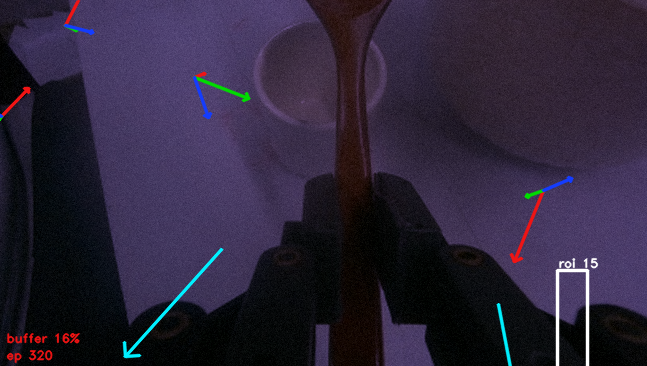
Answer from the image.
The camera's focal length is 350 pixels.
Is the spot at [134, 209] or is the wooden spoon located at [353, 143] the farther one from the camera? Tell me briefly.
the spot at [134, 209]
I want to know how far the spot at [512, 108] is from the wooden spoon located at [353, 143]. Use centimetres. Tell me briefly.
About 11.9 centimetres apart.
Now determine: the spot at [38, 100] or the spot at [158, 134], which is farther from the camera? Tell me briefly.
I'd go with the spot at [38, 100].
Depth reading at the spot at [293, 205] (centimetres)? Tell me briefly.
Around 21.2 centimetres.
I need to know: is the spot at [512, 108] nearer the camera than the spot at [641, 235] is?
Yes
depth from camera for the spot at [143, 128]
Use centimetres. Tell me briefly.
Looks like 23.0 centimetres.
